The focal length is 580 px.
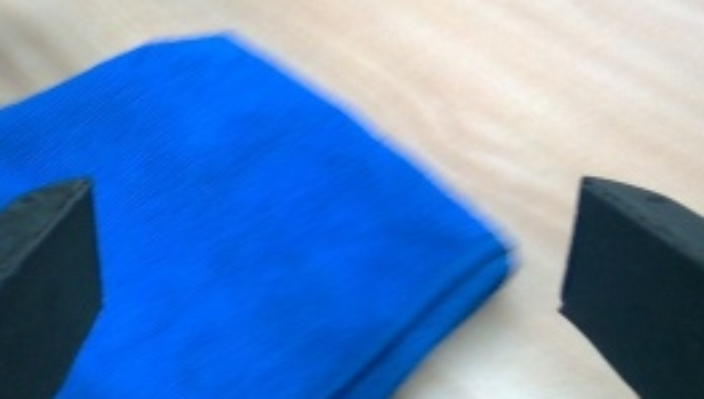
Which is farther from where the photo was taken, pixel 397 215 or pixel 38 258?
pixel 397 215

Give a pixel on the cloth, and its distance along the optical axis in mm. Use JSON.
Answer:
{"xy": [223, 156], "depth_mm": 191}

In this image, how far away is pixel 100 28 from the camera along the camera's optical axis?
0.859ft

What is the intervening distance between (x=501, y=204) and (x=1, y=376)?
6.59 inches

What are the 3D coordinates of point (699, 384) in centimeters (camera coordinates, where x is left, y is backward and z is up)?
(-4.1, -7.6, -2.2)

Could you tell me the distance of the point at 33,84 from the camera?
23.8 cm

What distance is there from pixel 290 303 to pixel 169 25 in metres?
0.164

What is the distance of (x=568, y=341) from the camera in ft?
0.576

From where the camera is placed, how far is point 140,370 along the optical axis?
0.156 meters

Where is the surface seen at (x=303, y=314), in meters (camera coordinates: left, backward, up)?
(0.014, -0.163, -0.032)

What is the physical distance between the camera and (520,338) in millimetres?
175

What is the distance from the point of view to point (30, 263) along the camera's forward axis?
2.78 inches

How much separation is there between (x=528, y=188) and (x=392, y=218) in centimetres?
5.9

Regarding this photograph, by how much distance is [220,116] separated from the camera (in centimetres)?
19.8

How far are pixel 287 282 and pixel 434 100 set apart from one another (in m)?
0.105

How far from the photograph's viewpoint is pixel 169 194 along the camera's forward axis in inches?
7.36

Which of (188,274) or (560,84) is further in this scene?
(560,84)

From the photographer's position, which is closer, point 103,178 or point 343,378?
point 343,378
